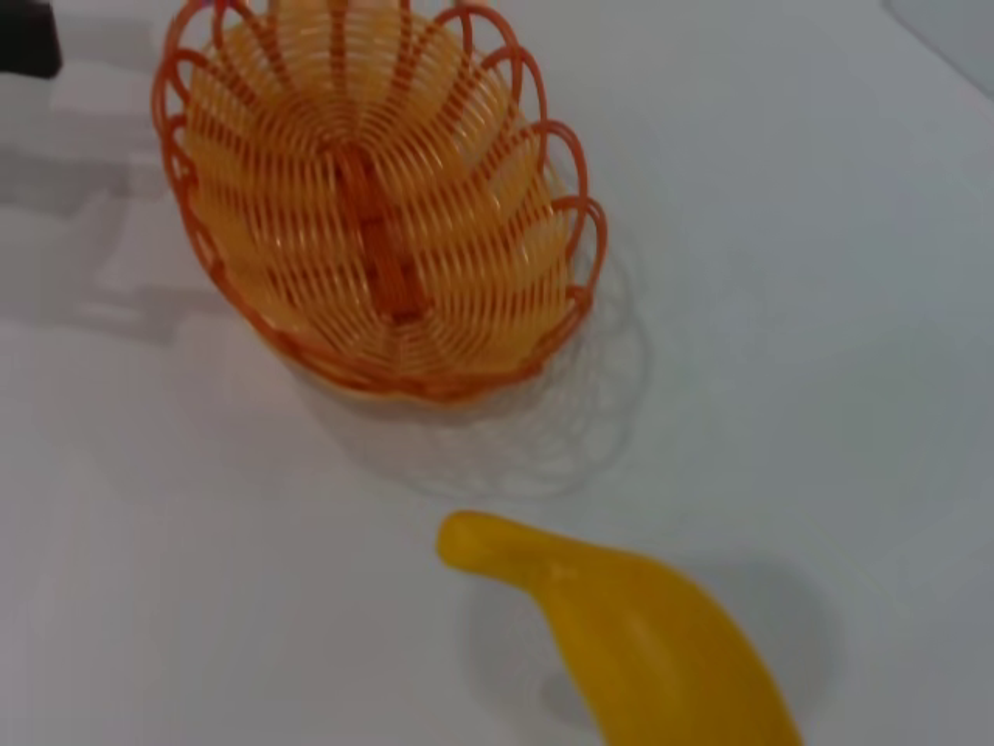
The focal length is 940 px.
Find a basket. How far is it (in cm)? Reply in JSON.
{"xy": [378, 209], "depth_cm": 31.0}
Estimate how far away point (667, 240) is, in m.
0.327
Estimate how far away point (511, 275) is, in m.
0.294
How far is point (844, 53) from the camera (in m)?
0.392
